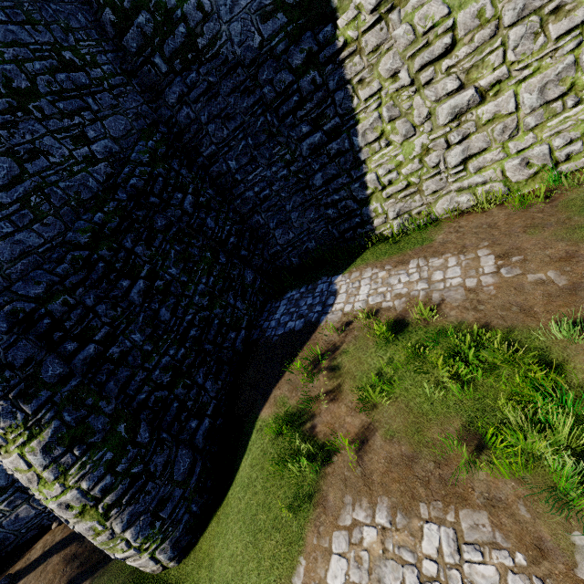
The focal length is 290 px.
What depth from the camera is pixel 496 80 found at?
659 centimetres

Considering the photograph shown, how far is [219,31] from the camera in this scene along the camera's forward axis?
7898 mm

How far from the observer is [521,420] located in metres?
4.25

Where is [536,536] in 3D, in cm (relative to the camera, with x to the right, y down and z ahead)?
(284, 284, 340)

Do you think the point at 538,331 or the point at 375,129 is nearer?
the point at 538,331

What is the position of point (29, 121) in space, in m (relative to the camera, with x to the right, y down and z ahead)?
(-5.82, -3.77, 6.48)

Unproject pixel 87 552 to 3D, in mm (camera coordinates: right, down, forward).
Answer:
(-5190, 6601, 7398)

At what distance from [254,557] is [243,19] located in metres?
11.9

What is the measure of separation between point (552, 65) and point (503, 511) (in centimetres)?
849

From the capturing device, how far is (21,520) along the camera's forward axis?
8.38 m

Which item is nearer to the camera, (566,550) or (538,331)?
(566,550)

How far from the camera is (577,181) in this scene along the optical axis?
6348 mm

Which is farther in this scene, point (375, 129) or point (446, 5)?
point (375, 129)

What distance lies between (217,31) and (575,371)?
10.9 metres

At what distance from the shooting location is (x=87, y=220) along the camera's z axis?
22.4ft

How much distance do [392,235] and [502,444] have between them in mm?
6219

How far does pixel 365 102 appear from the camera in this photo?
25.2 feet

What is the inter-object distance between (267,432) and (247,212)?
23.0 feet

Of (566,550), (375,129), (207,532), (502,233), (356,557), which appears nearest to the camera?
(566,550)

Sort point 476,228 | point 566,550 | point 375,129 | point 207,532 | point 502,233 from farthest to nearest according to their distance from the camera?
point 375,129 > point 476,228 > point 502,233 > point 207,532 > point 566,550

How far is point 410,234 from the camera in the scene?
8.52 m

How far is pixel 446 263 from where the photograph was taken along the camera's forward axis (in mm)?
6867

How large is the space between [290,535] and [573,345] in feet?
17.3
